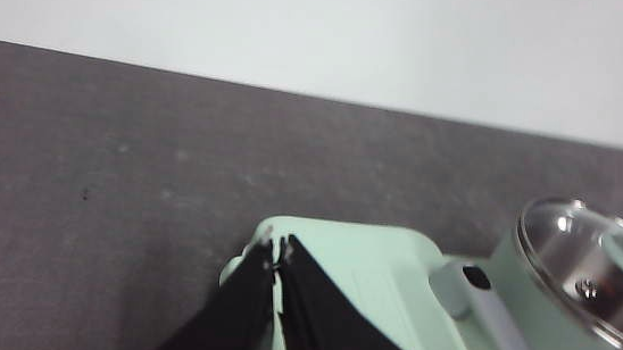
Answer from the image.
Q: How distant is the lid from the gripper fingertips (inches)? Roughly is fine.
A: Roughly 15 inches.
